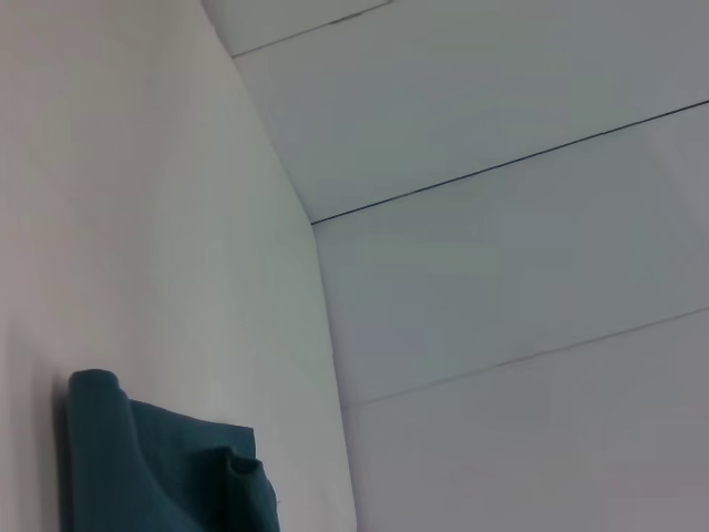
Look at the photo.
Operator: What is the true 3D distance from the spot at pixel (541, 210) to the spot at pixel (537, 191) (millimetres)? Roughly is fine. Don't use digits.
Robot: Forty-one millimetres.
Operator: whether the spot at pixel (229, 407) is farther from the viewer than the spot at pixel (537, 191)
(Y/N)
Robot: N.
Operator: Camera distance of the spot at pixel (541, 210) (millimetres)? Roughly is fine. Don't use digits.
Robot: One thousand one hundred fifty millimetres.
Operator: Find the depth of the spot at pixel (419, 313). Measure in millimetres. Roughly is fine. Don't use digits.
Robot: One thousand one hundred millimetres.
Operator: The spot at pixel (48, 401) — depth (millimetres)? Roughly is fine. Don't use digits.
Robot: Three hundred fourteen millimetres.
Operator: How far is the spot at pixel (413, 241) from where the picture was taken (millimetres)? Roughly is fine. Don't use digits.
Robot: One thousand one hundred eighty-two millimetres.
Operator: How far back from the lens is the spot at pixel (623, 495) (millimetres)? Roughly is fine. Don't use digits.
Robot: Eight hundred sixty-four millimetres.
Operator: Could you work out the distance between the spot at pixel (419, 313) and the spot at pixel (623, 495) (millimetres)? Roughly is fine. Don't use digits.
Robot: Three hundred ninety-five millimetres.
